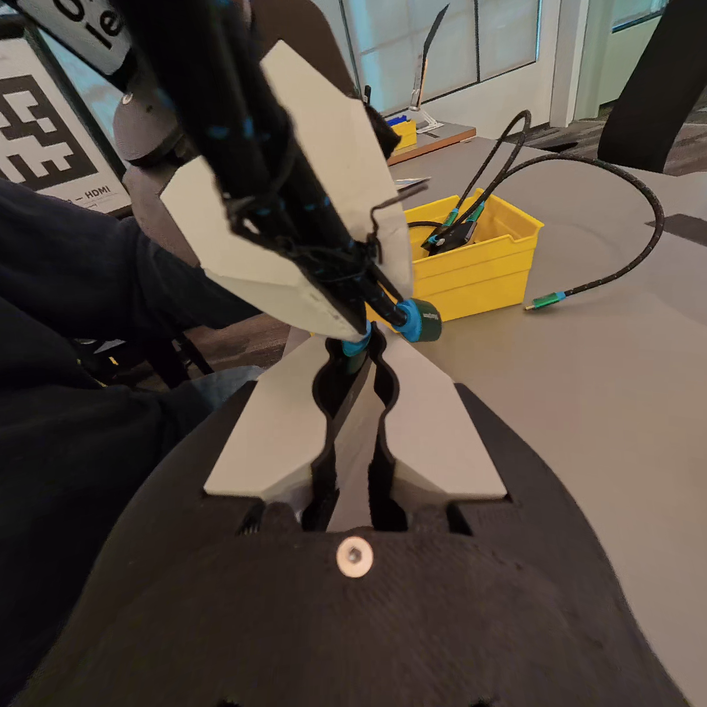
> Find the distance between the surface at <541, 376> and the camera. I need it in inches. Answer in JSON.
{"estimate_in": 11.6}
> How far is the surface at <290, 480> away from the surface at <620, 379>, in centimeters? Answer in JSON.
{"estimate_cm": 32.7}
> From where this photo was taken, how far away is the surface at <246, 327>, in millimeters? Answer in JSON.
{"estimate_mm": 2179}
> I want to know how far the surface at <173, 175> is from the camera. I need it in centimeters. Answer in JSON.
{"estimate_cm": 10.8}
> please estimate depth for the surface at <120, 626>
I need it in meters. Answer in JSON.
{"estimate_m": 0.042}
